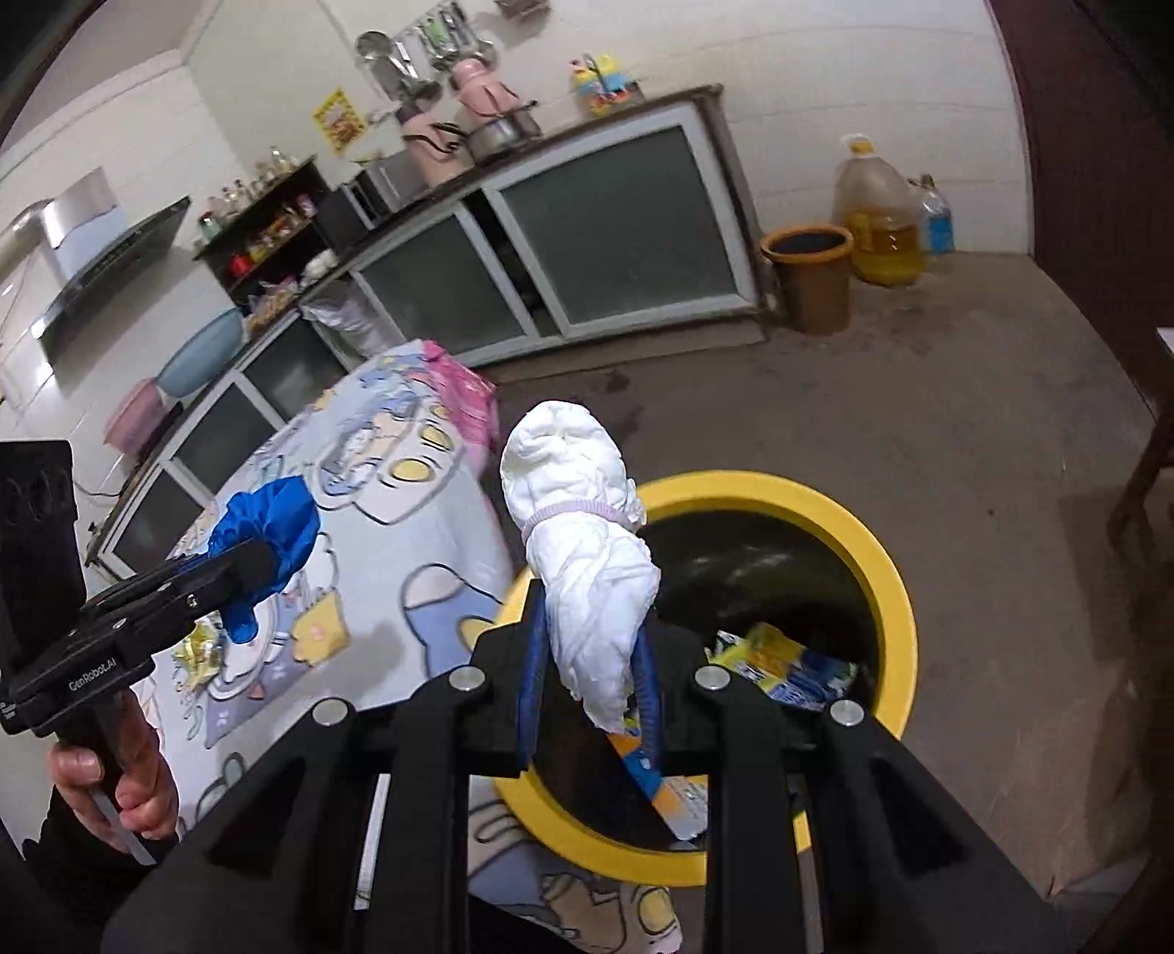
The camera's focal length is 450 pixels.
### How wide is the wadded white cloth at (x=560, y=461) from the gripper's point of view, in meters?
0.028 m

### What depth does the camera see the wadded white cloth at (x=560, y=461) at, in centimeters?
13.3 cm

